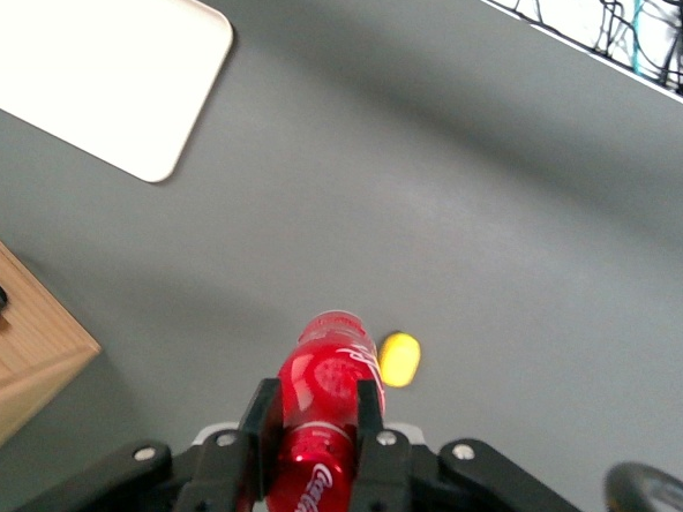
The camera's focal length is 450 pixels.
As for point (x=132, y=340) and point (x=69, y=505), the farther away is point (x=132, y=340).
The depth at point (x=329, y=232) is 66.0 cm.
As the crow flies, point (x=541, y=371) to point (x=69, y=505) is 69.7 cm.
